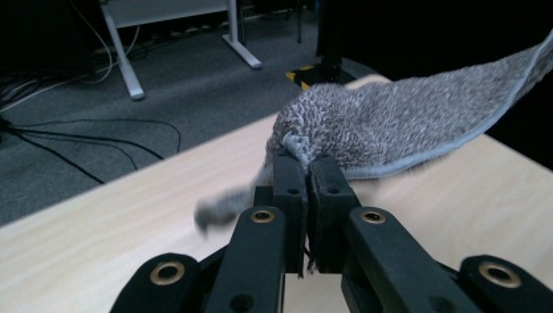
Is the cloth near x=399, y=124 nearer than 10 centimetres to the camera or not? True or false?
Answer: False
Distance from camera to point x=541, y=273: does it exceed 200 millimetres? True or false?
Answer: True
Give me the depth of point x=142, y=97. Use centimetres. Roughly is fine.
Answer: 158 centimetres
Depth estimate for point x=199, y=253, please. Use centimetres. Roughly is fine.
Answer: 34 centimetres
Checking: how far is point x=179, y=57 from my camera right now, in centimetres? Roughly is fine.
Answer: 194 centimetres
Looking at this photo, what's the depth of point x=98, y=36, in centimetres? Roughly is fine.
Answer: 160 centimetres
